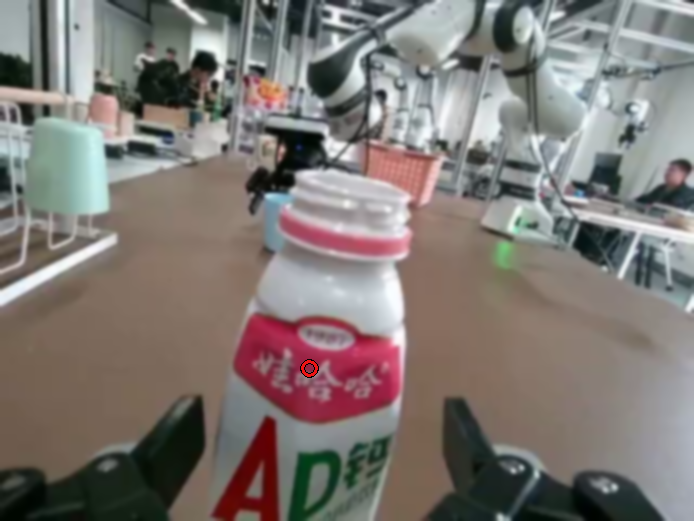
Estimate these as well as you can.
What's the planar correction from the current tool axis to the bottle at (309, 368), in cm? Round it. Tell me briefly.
Move 0 centimeters to the left and 3 centimeters up to align with the bottle at (309, 368).
